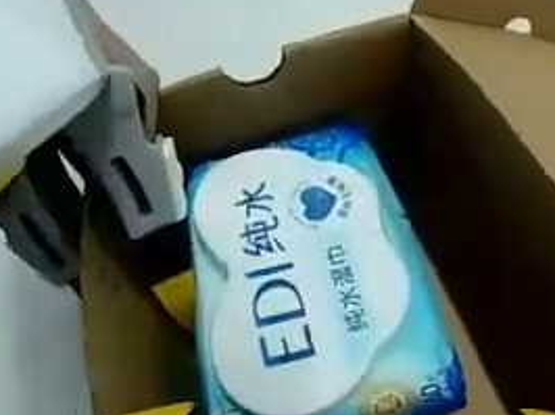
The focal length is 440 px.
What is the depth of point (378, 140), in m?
0.23
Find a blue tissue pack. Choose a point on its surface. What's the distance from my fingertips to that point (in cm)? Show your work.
Where the fingertips would meet: at (382, 397), depth ~ 12.8 cm
Blue tissue pack: at (322, 343), depth ~ 13.9 cm
Ahead = object depth - fingertip depth = 13.9 - 12.8 = 1.1 cm
Right of the fingertips ~ -1.9 cm
Down from the fingertips ~ -1.5 cm
Total distance = sqrt(ahead**2 + right**2 + down**2) = sqrt(1.1**2 + (-1.9)**2 + (-1.5)**2) = 2.7 cm
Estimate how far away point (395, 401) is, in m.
0.14
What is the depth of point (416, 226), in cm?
22.8
